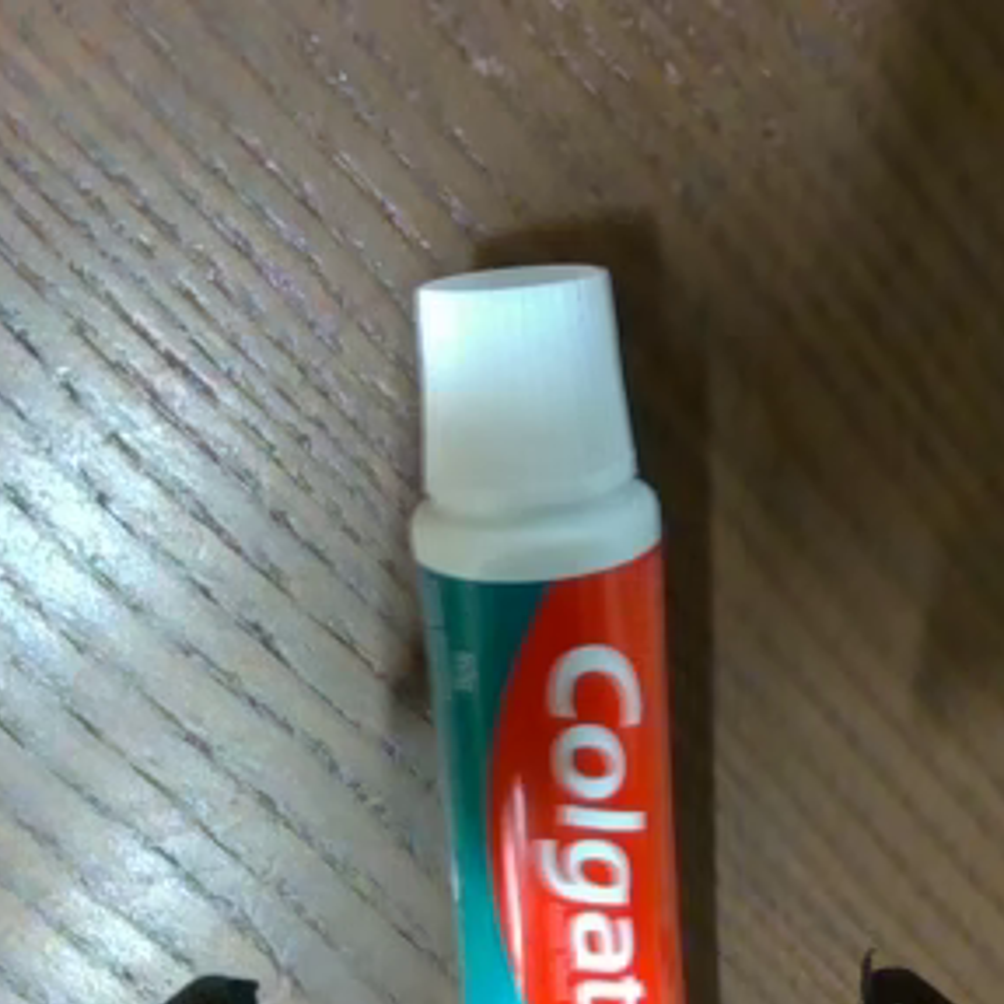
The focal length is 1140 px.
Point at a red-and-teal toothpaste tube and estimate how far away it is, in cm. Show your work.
Pixel: (540, 512)
Opposite edges: (447, 773), (667, 759)
Apparent size = √((667 − 447)² + (773 − 759)²) = 220 px
Real size ≈ 2.0 cm
Distance = focal length × real size ÷ apparent size = 1140 × 2.0 ÷ 220 = 10.4 cm
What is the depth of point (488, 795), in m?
0.102
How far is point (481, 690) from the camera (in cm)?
9.9
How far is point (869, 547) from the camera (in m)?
0.115
